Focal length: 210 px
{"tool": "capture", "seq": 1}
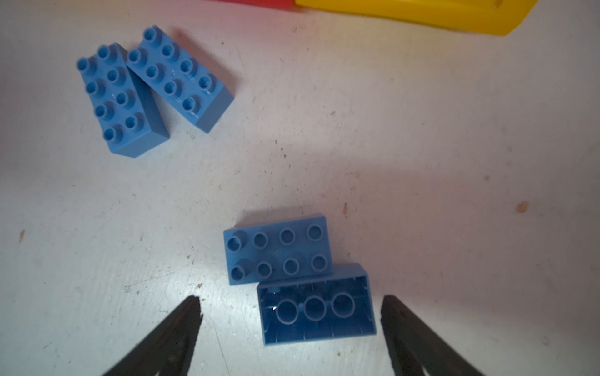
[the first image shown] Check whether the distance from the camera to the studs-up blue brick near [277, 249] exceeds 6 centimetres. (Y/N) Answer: Y
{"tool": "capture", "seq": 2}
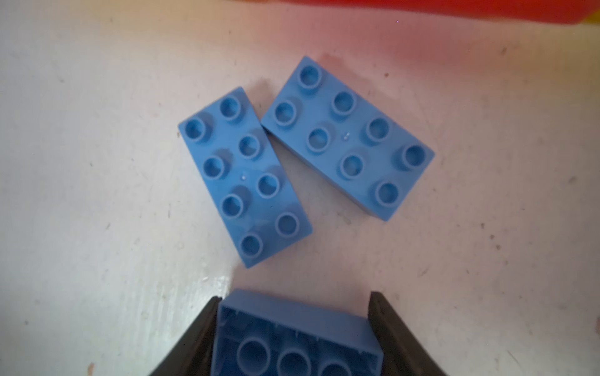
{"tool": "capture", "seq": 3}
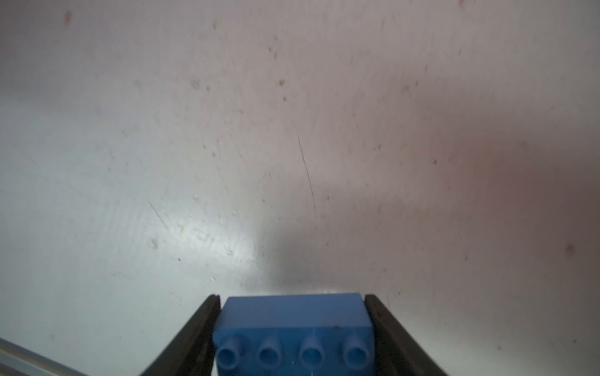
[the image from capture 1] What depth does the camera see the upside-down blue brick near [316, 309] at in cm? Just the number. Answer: 12.3
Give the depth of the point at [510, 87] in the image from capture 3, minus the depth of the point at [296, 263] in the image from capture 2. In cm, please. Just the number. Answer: 2.3
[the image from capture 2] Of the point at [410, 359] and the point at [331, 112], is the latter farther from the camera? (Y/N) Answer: Y
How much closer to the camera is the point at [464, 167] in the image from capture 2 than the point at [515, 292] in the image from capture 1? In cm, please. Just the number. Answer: 3.5
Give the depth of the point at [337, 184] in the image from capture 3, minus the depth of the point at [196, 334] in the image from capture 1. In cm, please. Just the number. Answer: 4.3
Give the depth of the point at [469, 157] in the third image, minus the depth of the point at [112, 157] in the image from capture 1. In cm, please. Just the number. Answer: -3.0
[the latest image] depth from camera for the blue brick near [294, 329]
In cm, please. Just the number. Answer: 8.3
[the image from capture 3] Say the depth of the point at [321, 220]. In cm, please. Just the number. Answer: 13.4
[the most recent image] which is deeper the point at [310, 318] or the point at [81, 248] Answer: point at [81, 248]
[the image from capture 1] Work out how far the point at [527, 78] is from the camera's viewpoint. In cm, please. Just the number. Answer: 14.1
